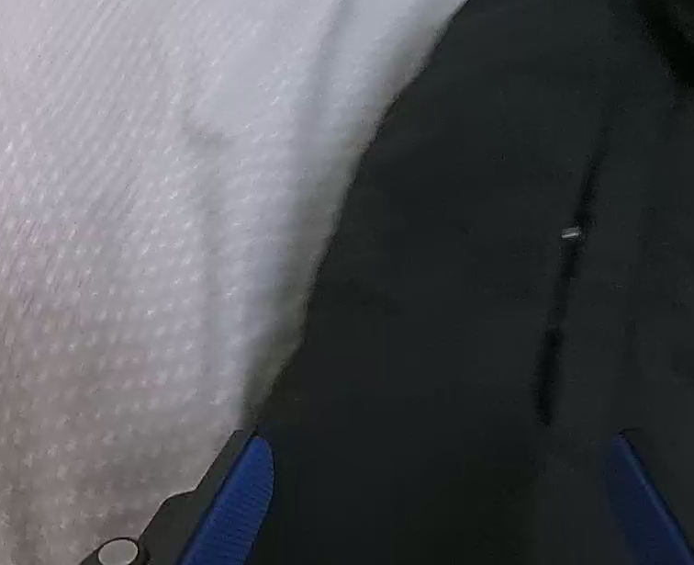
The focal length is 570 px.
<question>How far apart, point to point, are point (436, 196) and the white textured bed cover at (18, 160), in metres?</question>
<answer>0.143 metres</answer>
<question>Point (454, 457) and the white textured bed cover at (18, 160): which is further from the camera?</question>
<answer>The white textured bed cover at (18, 160)</answer>
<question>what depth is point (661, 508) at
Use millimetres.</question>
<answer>73 millimetres</answer>
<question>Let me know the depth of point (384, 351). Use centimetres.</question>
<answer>13.3 centimetres</answer>
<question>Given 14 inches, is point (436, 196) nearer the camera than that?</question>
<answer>Yes</answer>
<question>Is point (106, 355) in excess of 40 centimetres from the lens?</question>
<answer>No</answer>
